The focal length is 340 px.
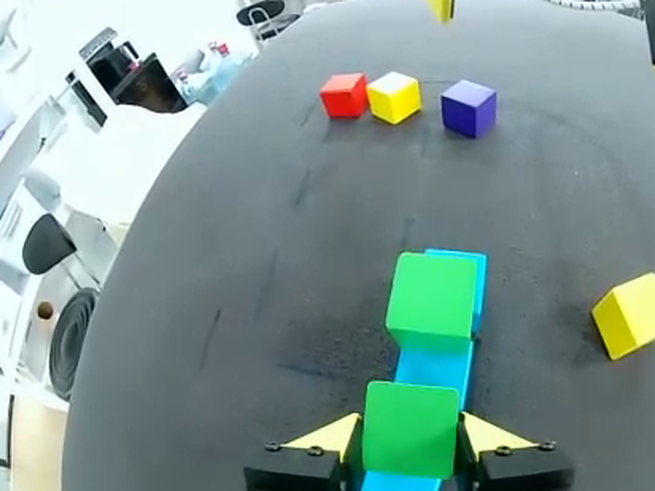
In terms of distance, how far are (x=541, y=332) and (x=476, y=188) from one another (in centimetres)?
10.4

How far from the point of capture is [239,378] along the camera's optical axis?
0.19 m

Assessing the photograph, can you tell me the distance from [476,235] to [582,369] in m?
0.10

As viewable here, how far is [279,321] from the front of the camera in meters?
0.20

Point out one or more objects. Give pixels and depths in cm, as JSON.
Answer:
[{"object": "green cube", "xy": [412, 420], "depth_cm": 9.4}]

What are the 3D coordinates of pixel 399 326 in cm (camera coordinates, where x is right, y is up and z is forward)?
(2.5, -2.8, 11.2)

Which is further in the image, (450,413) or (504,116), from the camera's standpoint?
(504,116)

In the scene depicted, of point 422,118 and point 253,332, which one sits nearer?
point 253,332

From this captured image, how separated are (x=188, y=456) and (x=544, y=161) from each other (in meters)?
0.32

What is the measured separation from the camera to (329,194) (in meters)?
0.24

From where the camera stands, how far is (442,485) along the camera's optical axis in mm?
121

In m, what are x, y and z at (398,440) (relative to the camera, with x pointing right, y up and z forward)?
(0.020, -0.063, 0.093)

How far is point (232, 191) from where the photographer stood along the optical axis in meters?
0.28

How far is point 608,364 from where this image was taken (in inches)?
4.62

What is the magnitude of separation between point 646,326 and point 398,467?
12.6 cm

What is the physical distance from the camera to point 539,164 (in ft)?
0.64

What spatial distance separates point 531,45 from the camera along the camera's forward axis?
0.29 meters

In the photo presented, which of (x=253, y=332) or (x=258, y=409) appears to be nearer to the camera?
(x=258, y=409)
